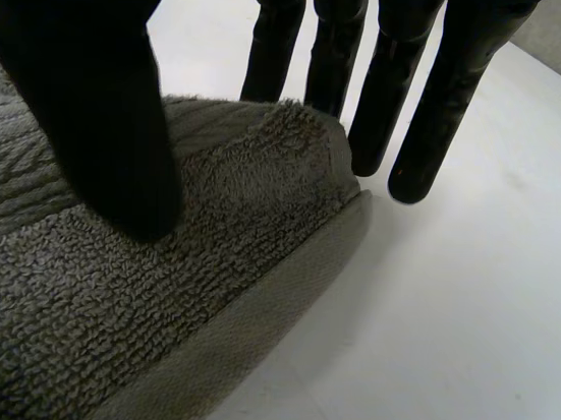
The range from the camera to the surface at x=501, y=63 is 447 mm.
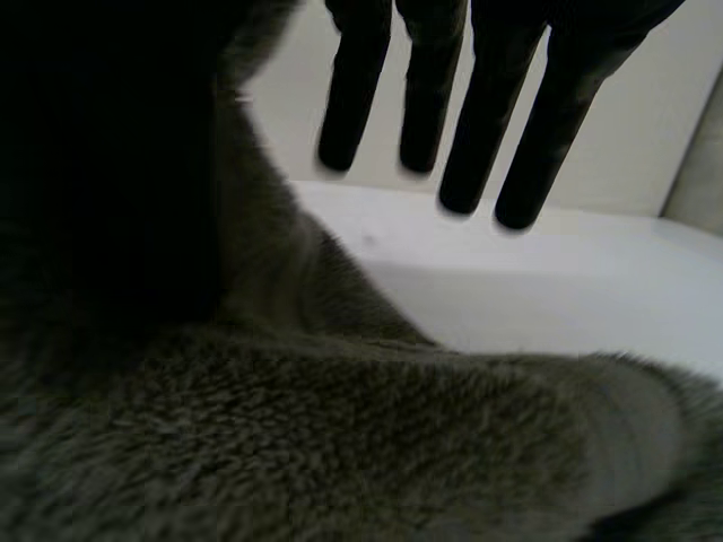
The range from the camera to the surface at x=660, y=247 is 530 mm.
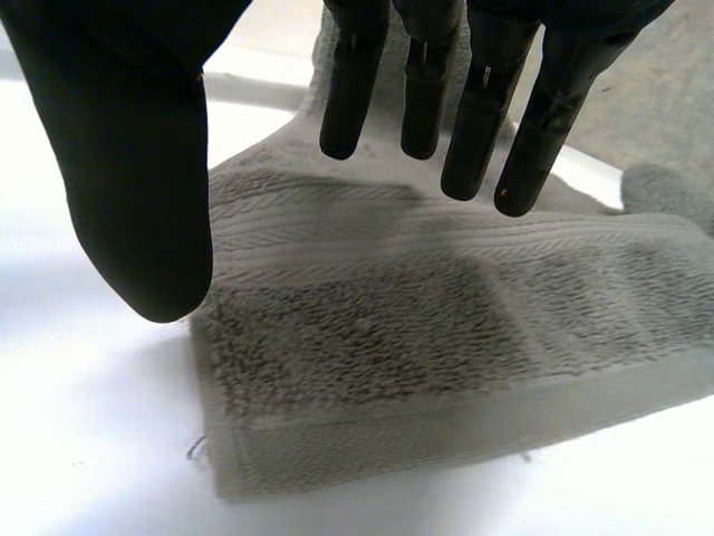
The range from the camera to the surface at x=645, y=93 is 650 mm.
